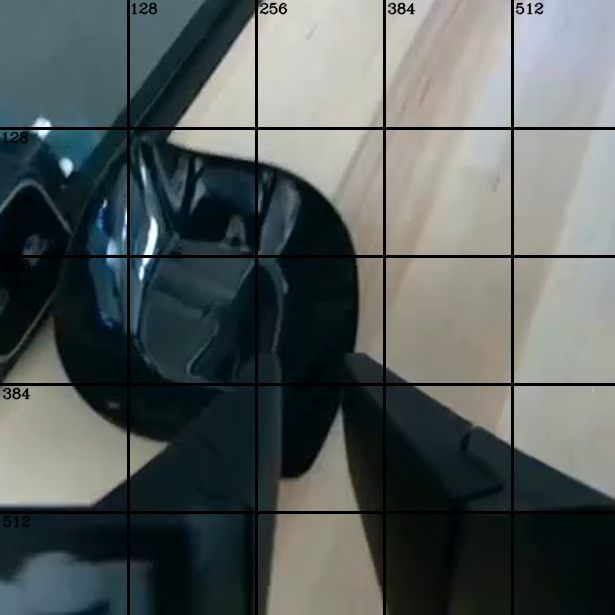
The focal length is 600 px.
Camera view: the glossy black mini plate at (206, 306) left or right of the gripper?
left
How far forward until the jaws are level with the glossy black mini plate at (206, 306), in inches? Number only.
2.4
